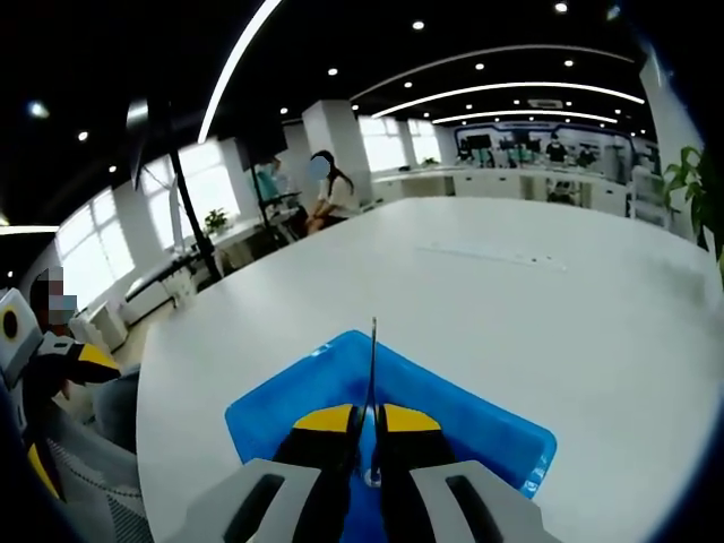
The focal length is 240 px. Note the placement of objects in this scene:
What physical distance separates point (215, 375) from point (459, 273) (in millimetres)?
370

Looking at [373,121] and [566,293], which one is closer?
[566,293]

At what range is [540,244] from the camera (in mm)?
361

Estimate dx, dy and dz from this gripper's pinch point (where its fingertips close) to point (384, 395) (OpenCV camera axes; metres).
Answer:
(0.012, 0.022, 0.053)

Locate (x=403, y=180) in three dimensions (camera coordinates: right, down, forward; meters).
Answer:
(0.502, -1.430, 2.842)

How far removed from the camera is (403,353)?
0.226 meters

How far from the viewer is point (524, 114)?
3.495 meters

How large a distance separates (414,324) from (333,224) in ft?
6.470

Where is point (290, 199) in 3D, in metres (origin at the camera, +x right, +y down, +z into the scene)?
(-0.717, -0.877, 2.108)

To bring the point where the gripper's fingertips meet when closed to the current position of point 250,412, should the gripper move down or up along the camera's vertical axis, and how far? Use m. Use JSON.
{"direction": "down", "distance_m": 0.024}

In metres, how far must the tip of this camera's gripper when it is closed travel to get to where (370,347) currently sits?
0.051

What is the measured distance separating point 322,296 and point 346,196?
1.869 m

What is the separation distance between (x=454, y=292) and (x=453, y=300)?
0.81 inches

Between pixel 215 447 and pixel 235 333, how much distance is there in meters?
0.201

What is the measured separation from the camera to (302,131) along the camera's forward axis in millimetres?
3857

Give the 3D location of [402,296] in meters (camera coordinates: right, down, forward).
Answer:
(0.050, 0.009, 0.317)

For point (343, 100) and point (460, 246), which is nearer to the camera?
point (460, 246)

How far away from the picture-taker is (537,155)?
3303 mm

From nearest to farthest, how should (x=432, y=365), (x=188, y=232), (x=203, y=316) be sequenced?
(x=432, y=365)
(x=203, y=316)
(x=188, y=232)

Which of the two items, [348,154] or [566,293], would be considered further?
[348,154]

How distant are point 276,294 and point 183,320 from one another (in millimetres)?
251

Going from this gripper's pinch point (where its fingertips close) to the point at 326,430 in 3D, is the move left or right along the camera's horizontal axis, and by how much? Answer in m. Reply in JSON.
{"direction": "left", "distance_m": 0.018}

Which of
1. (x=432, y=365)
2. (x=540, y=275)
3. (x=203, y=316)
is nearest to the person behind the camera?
(x=432, y=365)

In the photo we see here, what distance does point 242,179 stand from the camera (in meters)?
3.547

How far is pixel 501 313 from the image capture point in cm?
23.6

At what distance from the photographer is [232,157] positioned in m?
3.300

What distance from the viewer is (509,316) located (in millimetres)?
229
